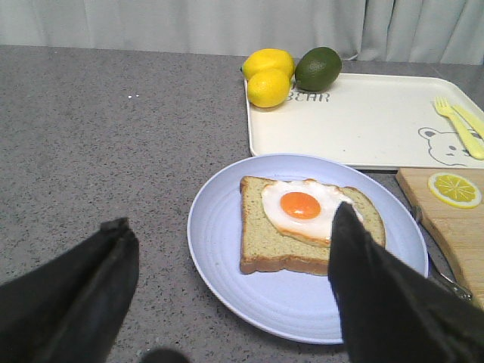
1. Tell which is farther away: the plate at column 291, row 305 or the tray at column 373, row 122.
The tray.
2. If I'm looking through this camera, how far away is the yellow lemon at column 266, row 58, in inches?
Around 23.2in.
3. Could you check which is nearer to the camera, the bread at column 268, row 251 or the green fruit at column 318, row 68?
The bread.
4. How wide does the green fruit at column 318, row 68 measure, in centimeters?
Around 7.9cm.
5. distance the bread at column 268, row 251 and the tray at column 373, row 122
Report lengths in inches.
Around 12.5in.
